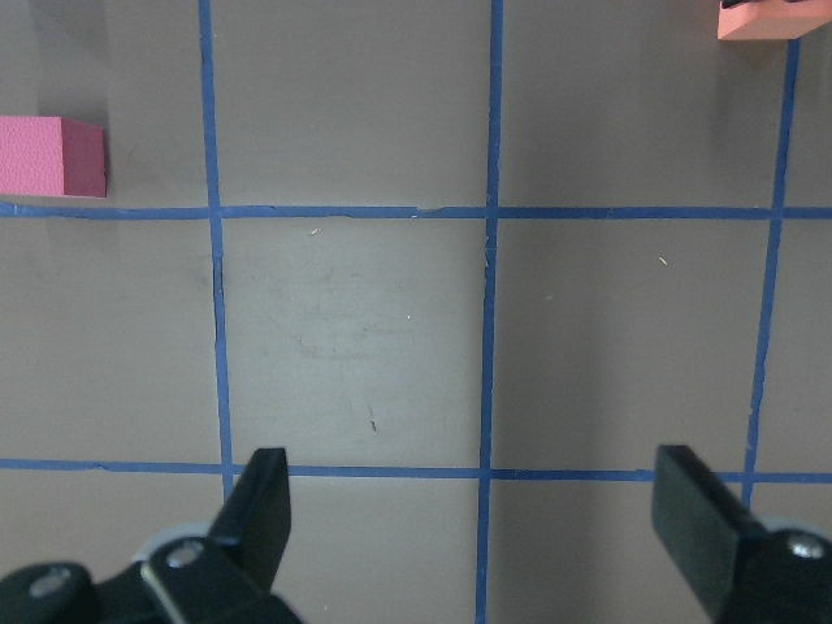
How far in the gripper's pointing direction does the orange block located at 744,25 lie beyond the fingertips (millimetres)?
344 millimeters
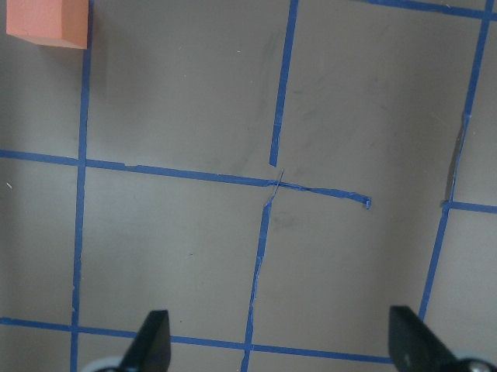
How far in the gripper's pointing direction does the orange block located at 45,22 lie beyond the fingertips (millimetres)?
237 millimeters
